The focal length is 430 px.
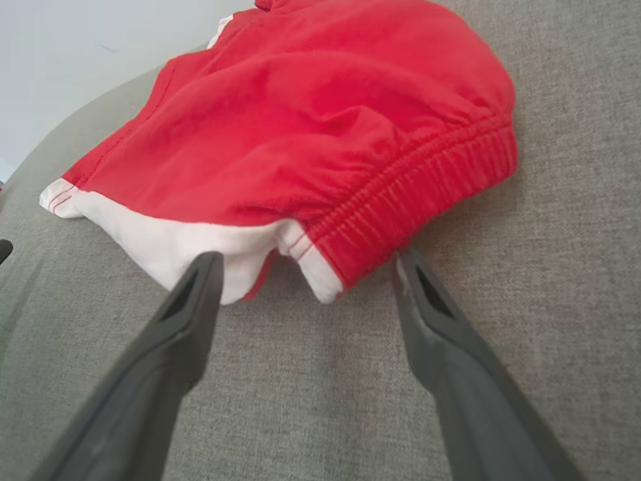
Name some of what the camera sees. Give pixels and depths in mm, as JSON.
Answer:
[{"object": "stretchy waistband", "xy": [426, 185], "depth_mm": 120}]

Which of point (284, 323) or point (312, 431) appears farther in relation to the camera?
point (284, 323)

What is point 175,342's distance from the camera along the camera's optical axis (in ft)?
0.26

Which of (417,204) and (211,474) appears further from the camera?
(211,474)

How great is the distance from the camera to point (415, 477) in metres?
0.11

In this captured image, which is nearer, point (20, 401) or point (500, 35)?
point (500, 35)

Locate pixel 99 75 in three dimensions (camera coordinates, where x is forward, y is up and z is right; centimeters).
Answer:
(72.7, 28.0, -37.5)

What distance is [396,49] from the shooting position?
0.16 metres

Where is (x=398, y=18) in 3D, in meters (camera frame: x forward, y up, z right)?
(0.165, 0.085, 0.030)

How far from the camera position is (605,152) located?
0.13m

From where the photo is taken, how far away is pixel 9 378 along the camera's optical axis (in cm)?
24.2

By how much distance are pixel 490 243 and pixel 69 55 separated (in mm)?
805

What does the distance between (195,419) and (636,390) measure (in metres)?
0.14

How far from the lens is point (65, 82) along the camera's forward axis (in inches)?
29.82

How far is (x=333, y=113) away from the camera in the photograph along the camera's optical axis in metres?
0.14

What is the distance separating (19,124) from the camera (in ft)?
2.86

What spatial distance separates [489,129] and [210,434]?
0.454ft

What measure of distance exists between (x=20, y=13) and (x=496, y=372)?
86.7cm
